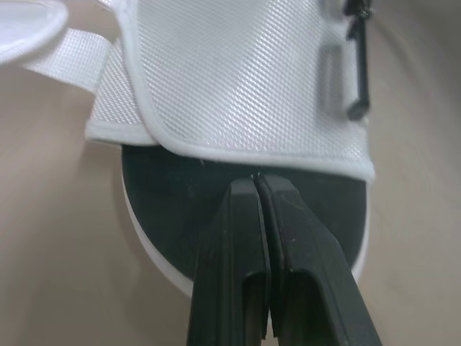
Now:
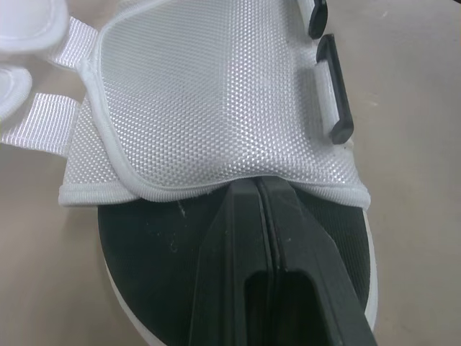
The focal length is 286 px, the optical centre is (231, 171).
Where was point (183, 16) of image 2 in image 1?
out of view
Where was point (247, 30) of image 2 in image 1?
out of view
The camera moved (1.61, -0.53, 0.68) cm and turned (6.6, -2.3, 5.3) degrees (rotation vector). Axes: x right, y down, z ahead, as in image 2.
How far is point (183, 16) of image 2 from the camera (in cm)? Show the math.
In image 1: out of view, so can't triangulate
Depth by eye ~ 12.5 cm
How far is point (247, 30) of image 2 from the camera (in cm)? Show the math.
In image 1: out of view, so can't triangulate
Depth by eye ~ 11.1 cm
